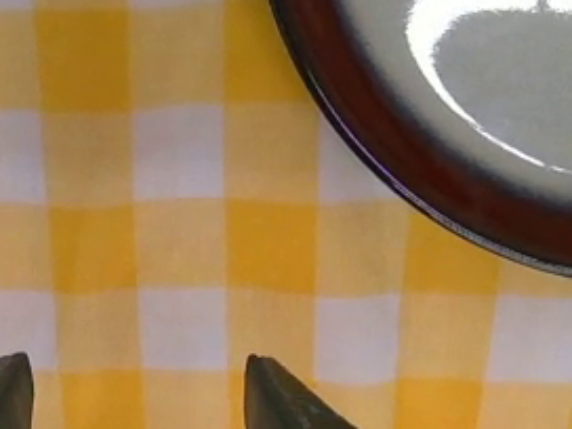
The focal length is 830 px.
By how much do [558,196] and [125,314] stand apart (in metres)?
0.118

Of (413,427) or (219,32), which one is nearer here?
(219,32)

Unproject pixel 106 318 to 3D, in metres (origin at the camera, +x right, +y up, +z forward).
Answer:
(-0.051, -0.030, 0.232)

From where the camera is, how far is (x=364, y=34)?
0.672ft

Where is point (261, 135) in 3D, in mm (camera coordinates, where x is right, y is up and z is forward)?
(-7, 20, 220)

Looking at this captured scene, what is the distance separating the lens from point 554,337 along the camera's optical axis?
0.780 feet

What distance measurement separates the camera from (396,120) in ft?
0.680

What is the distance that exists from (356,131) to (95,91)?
0.068m

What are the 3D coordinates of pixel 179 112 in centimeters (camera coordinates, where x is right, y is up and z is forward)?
(-2.8, 2.7, 21.8)

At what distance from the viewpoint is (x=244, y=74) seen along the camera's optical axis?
0.705 feet

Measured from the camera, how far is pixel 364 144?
0.667 ft

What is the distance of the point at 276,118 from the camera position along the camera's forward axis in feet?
0.717

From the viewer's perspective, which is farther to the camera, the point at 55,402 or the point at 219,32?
the point at 55,402

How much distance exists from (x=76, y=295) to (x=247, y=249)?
0.050 meters

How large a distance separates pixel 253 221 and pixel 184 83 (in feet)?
0.136

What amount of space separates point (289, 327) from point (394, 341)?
29mm

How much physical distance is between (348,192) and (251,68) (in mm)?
41

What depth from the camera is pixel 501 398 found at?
24.2 centimetres

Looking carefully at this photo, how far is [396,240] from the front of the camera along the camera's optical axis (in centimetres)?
23.0

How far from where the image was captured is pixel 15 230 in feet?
0.730

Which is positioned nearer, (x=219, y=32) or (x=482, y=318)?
(x=219, y=32)
